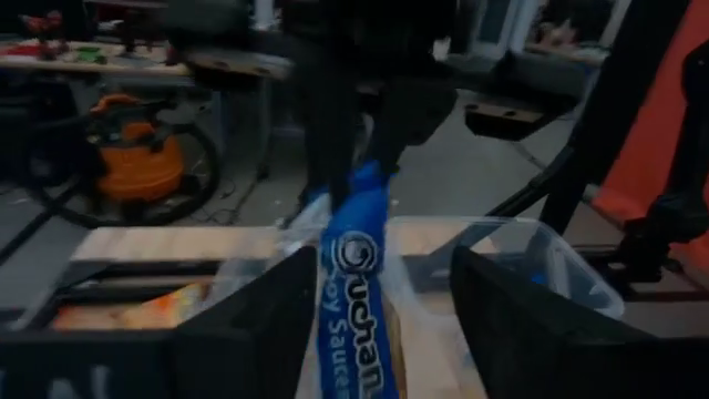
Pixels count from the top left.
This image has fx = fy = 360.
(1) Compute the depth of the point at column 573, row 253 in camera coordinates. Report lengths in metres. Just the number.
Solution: 0.55
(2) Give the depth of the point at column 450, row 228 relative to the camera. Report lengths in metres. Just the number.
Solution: 0.55
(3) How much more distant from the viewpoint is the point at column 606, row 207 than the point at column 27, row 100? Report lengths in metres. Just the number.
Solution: 0.78
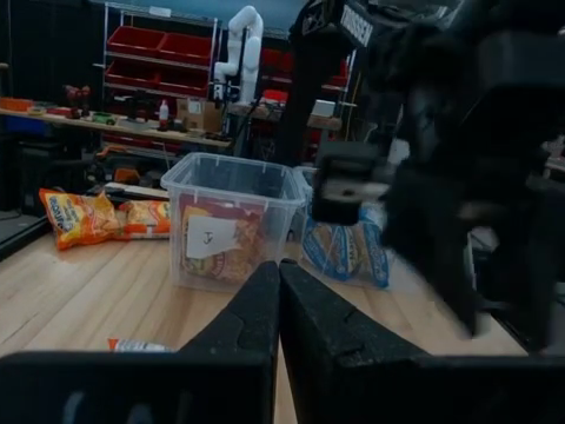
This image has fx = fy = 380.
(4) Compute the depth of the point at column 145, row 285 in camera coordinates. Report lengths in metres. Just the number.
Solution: 0.51
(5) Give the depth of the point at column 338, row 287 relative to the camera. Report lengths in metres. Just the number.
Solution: 0.62
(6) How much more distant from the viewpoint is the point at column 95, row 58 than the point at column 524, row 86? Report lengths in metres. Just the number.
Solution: 3.74
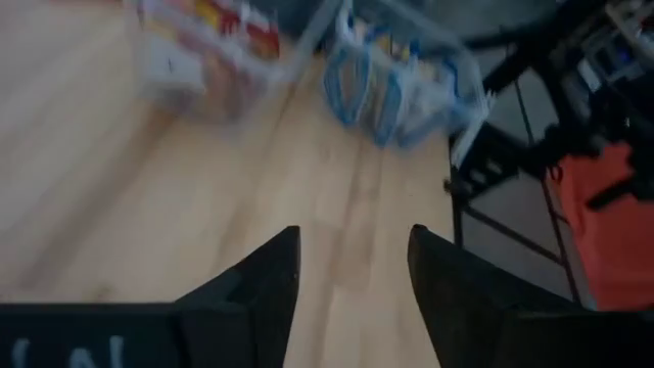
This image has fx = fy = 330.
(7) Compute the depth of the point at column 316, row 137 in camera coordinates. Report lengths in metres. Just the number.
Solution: 0.51
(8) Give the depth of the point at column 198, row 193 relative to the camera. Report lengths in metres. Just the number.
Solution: 0.38
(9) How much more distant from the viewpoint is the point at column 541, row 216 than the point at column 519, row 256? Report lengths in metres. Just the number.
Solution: 0.43
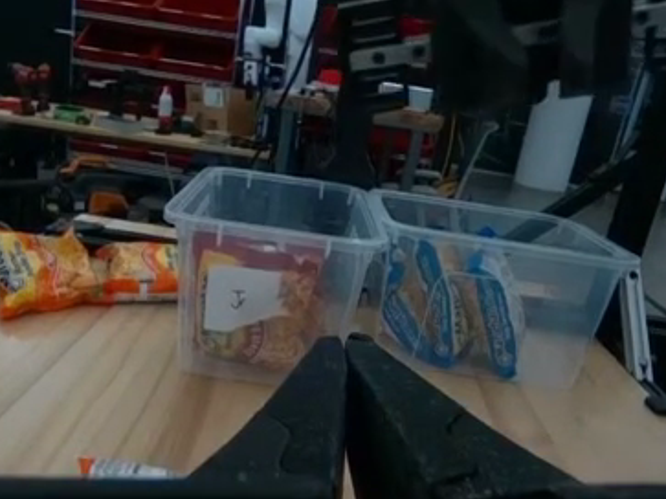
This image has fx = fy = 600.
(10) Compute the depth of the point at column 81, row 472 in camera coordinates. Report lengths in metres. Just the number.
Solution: 0.36
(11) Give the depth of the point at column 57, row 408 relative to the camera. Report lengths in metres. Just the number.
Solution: 0.45
